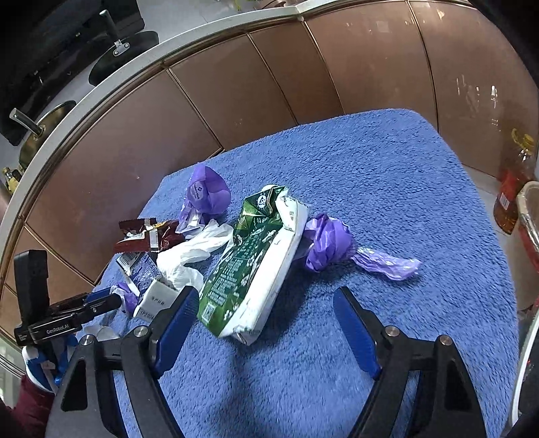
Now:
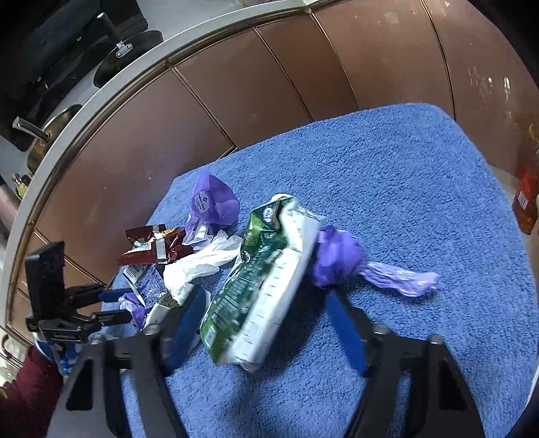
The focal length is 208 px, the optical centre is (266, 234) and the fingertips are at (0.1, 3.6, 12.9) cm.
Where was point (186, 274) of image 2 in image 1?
[181, 256]
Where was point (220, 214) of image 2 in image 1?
[212, 204]
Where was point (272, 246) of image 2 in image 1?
[266, 228]
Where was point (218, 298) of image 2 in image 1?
[213, 277]
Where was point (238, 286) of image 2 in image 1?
[233, 264]
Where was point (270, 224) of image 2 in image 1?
[263, 210]
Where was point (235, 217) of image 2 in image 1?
[225, 209]
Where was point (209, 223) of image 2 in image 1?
[202, 213]
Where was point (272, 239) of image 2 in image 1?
[264, 222]
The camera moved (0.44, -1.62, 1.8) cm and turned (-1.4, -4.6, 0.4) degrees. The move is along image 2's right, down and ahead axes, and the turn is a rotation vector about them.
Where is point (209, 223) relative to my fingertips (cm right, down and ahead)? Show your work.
Same point in image 1: (202, 213)
Lens distortion: too large to triangulate
Depth by eye ≈ 19.3 cm
Right of the camera = (x - centre x) * depth / focal length = (209 - 266) * 19.3 / 208 = -5.3 cm
Down from the camera = (y - centre y) * depth / focal length = (223 - 234) * 19.3 / 208 = -1.0 cm
Offset = (right, down, depth) - fingertips = (-5.3, -1.0, 19.3) - (0.1, 3.6, 12.9) = (-5.4, -4.6, 6.4) cm
Is that point where the fingertips would close? no
